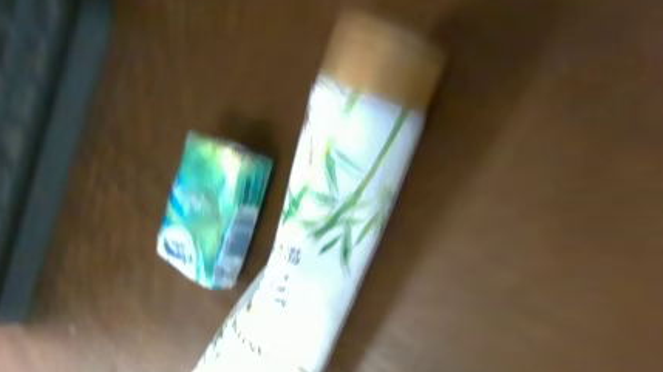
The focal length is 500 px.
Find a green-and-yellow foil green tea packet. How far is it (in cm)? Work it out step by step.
Position in the image: (221, 178)
Edges: (192, 279), (232, 143)
Size in pixels = sqrt((232 - 192)**2 + (279 - 143)**2) = 142 px
Actual size ~ 7.8 cm
Depth = focal length * actual size / size in pixels = 500 * 7.8 / 142 = 27.5 cm
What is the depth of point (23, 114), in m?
0.404
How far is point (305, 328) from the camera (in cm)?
22.3
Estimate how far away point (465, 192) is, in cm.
21.5
